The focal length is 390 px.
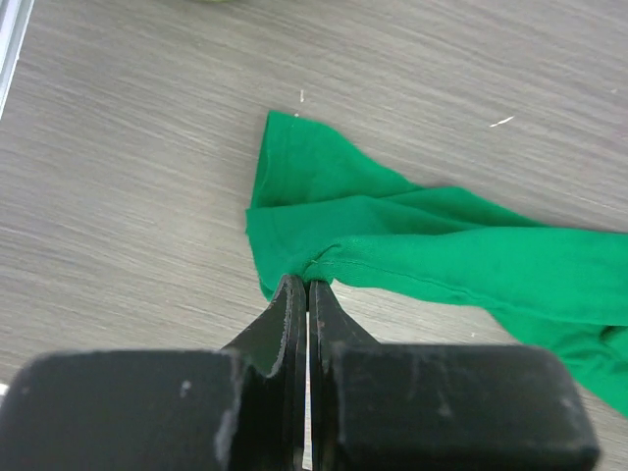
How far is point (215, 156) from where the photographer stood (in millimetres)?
343

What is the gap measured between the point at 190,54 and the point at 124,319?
24.5 centimetres

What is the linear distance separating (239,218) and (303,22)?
183 mm

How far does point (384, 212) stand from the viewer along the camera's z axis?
344mm

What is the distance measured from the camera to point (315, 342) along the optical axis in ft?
0.277

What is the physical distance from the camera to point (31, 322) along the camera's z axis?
34.5cm

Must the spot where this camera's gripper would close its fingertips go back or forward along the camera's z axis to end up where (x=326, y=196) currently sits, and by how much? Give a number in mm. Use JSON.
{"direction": "forward", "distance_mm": 198}

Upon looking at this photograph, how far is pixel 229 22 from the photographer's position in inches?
13.20

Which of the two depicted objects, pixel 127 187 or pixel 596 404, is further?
pixel 596 404

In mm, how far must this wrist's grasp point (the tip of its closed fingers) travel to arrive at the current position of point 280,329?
59

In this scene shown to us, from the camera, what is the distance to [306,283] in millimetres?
132

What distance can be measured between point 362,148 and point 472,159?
103 mm

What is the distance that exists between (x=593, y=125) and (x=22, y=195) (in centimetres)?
52.7

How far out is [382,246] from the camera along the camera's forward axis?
336mm

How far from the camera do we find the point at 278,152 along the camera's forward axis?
0.341 m

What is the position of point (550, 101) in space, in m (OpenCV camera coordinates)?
(0.220, -0.127, 0.356)

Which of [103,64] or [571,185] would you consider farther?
[571,185]

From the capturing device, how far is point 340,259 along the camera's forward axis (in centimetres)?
34.1

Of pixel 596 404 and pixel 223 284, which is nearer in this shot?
pixel 223 284

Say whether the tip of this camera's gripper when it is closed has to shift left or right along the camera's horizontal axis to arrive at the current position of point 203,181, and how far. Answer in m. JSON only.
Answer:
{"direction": "left", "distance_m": 0.096}

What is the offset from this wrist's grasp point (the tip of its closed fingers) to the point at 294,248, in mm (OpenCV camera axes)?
(-14, -8, 192)

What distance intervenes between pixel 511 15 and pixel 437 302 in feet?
0.895

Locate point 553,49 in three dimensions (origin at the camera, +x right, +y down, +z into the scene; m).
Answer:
(0.221, -0.174, 0.353)

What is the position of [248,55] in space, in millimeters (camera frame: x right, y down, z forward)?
(-58, -161, 338)

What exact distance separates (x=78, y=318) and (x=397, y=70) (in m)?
0.367
